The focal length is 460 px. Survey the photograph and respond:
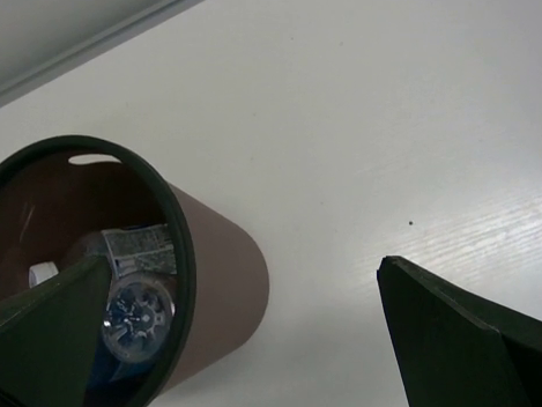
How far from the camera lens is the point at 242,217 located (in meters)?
0.514

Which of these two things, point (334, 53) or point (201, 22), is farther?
point (201, 22)

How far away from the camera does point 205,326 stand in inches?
12.00

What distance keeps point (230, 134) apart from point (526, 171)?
1.025 ft

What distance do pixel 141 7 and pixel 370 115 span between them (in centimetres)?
36.4

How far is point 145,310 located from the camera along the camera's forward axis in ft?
1.049

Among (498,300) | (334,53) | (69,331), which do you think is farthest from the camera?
(334,53)

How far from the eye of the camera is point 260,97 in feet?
1.757

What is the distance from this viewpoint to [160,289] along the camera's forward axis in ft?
1.095

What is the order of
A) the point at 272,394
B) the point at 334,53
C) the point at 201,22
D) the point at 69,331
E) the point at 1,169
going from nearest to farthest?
the point at 69,331, the point at 1,169, the point at 272,394, the point at 334,53, the point at 201,22

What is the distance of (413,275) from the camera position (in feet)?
0.407

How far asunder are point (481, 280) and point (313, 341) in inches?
6.84

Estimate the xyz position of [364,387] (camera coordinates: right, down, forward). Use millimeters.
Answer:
(92, 181, 450)

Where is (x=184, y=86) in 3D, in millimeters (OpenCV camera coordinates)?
(-109, -147, 566)

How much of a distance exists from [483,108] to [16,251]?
1.501 feet

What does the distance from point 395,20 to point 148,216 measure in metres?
0.345

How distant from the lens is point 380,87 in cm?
50.0

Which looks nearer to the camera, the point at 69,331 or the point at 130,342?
the point at 69,331

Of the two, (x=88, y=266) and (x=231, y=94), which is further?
(x=231, y=94)

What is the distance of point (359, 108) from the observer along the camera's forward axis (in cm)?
50.2

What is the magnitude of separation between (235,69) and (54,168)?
0.935 feet

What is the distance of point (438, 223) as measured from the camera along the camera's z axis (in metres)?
0.460

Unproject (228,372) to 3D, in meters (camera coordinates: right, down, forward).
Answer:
(-0.046, 0.182, 0.487)
